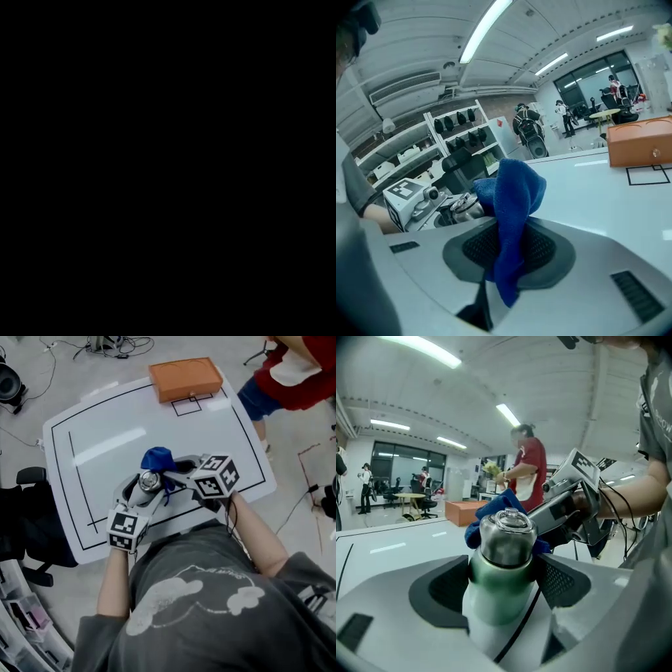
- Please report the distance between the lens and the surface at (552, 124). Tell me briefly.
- Somewhere near 371 centimetres.
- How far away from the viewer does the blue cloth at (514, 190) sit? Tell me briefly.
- About 8 centimetres.
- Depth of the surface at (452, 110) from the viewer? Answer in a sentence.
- The depth is 220 centimetres.
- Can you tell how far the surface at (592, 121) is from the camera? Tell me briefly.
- Roughly 286 centimetres.
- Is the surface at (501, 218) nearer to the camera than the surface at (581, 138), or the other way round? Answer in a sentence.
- It's the surface at (501, 218).
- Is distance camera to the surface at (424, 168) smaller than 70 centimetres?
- No.
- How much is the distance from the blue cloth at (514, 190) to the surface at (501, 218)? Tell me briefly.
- Somewhere around 3 centimetres.
